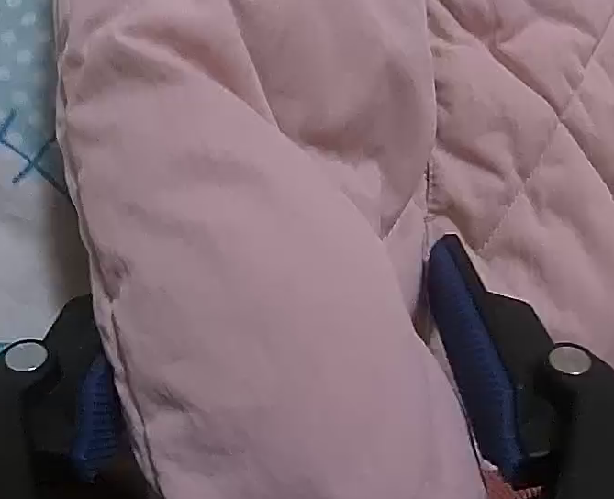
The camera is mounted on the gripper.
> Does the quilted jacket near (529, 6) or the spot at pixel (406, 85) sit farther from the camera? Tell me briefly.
It's the quilted jacket near (529, 6).
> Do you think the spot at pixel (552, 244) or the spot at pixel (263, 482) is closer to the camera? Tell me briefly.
The spot at pixel (263, 482) is nearer.
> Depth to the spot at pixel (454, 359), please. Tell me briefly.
I'd estimate 9.6cm.
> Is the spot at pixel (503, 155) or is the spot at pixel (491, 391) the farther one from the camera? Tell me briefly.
The more distant is the spot at pixel (503, 155).
